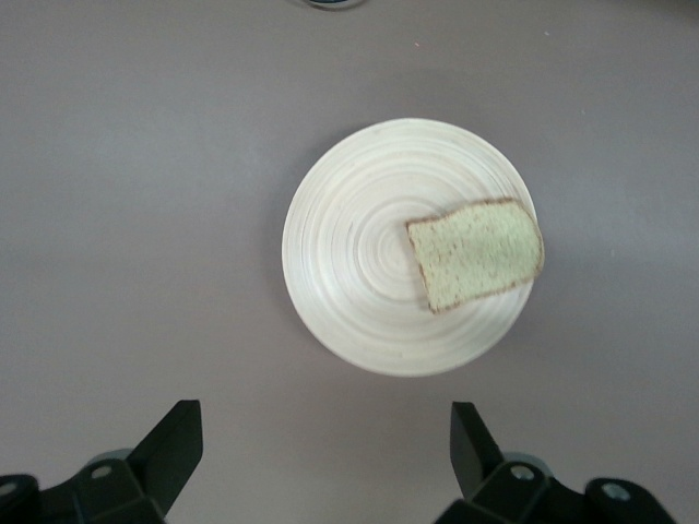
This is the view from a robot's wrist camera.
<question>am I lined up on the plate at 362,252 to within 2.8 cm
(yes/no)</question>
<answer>no</answer>
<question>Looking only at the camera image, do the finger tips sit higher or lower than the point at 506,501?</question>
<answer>higher</answer>
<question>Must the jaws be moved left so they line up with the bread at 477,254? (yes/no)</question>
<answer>no</answer>
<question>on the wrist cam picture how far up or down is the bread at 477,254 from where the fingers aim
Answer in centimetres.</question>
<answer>up 5 cm</answer>
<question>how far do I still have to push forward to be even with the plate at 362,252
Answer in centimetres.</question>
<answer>37 cm</answer>
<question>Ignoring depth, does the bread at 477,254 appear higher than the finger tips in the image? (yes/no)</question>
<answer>yes</answer>
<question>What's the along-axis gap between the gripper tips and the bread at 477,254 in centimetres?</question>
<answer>34 cm</answer>
